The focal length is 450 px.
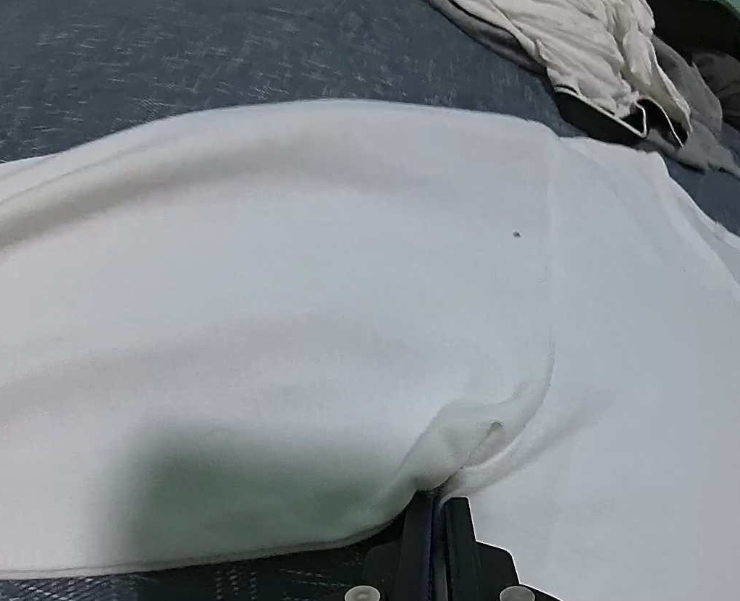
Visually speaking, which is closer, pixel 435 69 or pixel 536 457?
pixel 536 457

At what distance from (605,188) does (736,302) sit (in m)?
0.140

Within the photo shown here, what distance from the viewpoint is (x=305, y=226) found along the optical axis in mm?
143

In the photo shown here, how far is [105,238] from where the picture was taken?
0.121 metres

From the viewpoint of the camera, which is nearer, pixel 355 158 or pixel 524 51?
pixel 355 158

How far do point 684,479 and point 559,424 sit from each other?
73mm

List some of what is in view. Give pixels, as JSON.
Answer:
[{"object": "blue bedspread", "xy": [142, 27]}]

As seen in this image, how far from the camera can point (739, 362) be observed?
0.205m

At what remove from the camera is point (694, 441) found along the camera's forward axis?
0.155 metres

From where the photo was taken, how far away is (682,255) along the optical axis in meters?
0.236

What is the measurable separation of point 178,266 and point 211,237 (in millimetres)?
14

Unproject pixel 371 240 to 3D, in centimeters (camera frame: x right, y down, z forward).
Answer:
(0.0, -2.0, 15.0)

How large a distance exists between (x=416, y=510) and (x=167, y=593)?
0.069 meters

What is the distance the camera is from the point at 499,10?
0.316 meters

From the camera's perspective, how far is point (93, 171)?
127 millimetres

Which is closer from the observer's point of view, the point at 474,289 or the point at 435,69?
the point at 474,289

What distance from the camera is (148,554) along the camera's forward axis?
0.086 m

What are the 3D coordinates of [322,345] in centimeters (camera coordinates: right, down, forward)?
(-1.3, 1.2, 12.6)
